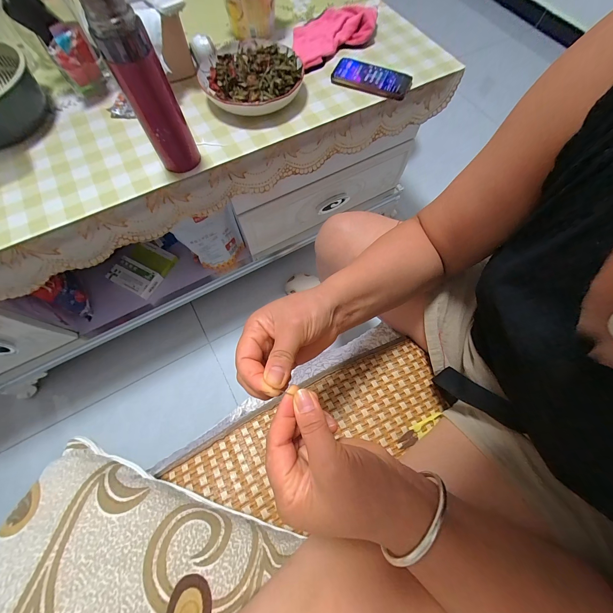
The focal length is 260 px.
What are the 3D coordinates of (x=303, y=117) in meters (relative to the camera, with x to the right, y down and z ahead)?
(-0.007, -0.393, 0.547)

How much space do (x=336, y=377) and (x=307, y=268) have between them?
2.106ft

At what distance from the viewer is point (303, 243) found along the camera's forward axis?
2.985 ft

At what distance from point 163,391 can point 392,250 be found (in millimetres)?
832

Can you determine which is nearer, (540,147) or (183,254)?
(540,147)

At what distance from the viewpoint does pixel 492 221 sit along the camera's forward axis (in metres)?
0.271

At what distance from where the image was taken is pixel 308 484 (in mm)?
180

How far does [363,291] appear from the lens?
0.936 ft

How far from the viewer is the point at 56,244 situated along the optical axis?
1.513 ft

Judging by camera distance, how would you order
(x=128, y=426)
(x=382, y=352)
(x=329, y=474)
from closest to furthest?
(x=329, y=474)
(x=382, y=352)
(x=128, y=426)

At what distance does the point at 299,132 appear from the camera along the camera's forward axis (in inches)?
21.26

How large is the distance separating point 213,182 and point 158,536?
54.3 cm

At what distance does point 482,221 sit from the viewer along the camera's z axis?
0.908 ft

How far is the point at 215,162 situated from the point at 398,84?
43.3 centimetres

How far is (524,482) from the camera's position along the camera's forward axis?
0.271 m

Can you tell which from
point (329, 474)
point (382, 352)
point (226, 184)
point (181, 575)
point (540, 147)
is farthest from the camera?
point (226, 184)

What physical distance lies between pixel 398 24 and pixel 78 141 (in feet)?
2.701

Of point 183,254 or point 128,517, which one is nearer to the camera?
point 128,517

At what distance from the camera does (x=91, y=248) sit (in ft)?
1.634

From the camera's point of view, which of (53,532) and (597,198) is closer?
(597,198)

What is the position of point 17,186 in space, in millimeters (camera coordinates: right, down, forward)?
(-515, -214, 470)

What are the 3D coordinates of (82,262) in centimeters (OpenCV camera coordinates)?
(-43.4, -8.5, 51.0)

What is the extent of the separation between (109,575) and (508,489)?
0.393 m
